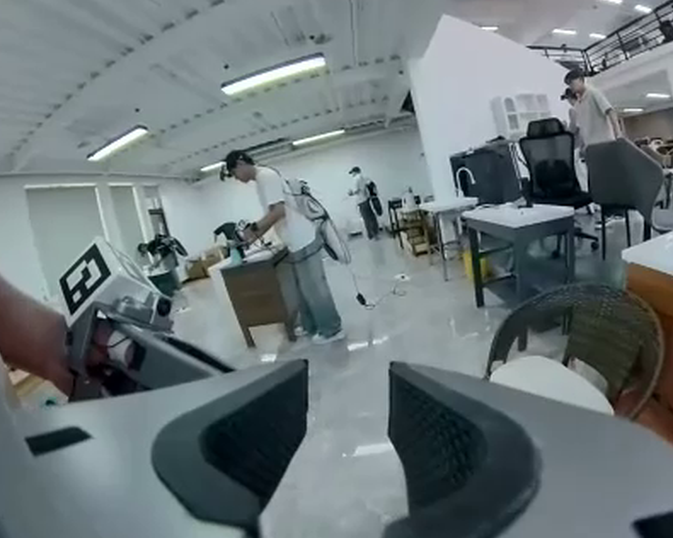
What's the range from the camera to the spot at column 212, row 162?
488.9 centimetres from the camera.
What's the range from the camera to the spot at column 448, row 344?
161.4 centimetres from the camera.
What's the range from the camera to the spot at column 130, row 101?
233.6 centimetres from the camera.
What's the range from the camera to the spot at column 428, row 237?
359.4 centimetres from the camera.
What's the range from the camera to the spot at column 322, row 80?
331.0 centimetres from the camera.
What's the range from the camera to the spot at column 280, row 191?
182.7 centimetres from the camera.
